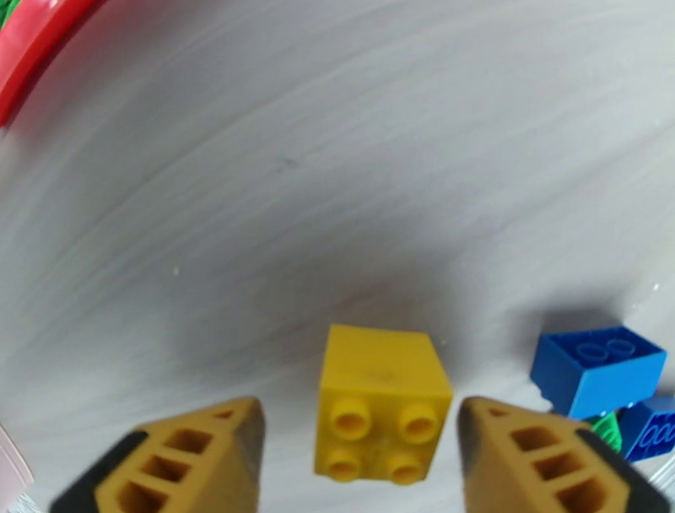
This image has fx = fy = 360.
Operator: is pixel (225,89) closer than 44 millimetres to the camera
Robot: No.
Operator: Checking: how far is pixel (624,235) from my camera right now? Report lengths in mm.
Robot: Its depth is about 105 millimetres.
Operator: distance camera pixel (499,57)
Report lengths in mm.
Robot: The depth is 97 millimetres.
